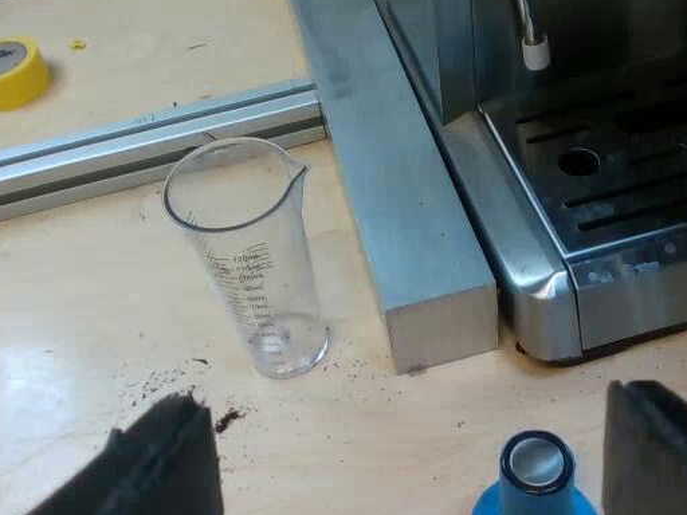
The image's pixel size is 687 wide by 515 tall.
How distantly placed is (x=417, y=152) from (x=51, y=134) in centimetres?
26.8

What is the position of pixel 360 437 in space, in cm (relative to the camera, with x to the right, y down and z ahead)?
(0.8, 8.1, 36.5)

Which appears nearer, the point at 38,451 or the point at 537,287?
the point at 537,287

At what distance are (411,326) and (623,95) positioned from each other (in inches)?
6.55

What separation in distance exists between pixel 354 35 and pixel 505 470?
0.30 metres

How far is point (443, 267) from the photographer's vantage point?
1.176 feet

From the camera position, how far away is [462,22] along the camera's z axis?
1.275 feet

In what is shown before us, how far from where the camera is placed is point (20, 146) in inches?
19.97

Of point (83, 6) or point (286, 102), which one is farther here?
point (83, 6)

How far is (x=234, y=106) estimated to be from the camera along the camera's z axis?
1.643ft

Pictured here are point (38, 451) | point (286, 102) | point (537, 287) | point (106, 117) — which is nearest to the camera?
point (537, 287)

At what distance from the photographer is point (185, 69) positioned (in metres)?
0.58

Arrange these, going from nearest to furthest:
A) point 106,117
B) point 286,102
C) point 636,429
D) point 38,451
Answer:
point 636,429 → point 38,451 → point 286,102 → point 106,117

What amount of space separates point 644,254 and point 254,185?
16.9 cm

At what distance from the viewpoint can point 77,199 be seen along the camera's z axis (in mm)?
502

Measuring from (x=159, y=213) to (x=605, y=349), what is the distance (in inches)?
10.39

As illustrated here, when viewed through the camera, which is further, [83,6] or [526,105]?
[83,6]

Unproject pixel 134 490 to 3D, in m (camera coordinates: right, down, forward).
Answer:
(-0.022, 0.025, 0.089)

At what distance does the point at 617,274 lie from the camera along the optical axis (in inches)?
13.37

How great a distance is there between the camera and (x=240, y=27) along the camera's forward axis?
23.72 inches

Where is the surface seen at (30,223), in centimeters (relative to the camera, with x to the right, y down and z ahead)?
(-18.5, -2.0, 49.8)

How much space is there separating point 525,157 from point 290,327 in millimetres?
139

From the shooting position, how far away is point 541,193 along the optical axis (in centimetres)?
37.1
